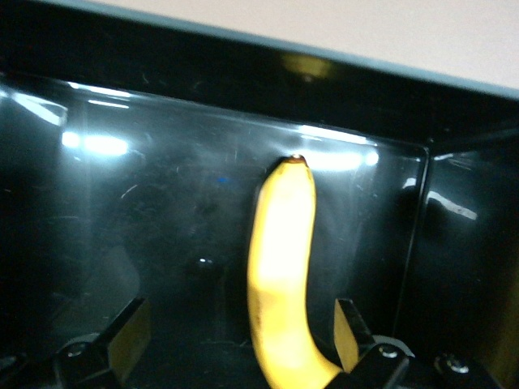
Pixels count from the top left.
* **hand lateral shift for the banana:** 3 centimeters to the right
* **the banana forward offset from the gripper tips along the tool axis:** 3 centimeters
